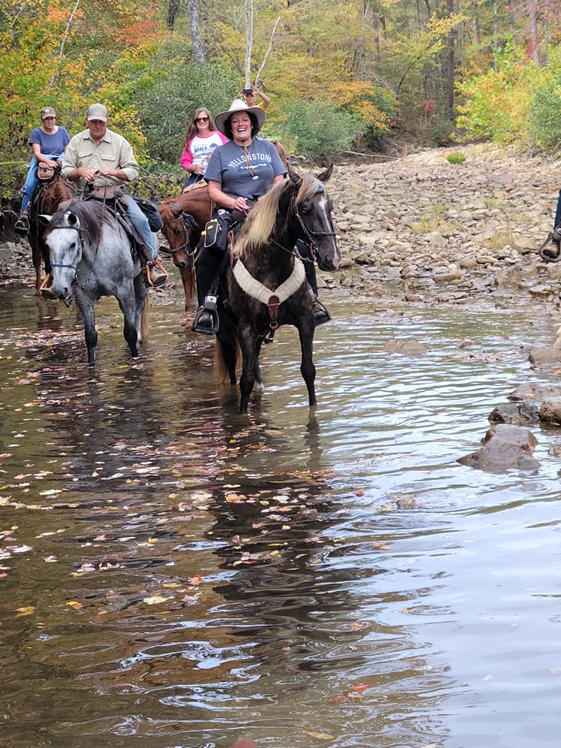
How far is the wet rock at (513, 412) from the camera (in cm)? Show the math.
Edges: (488, 415), (538, 412)
True size: about 39.4 cm
Size in pixels = sqrt((538 - 488)^2 + (415 - 412)^2) = 50 px
Focal length: about 1060 px
Depth = focal length * true size / size in pixels = 1060 * 39.4 / 50 = 835.3 cm
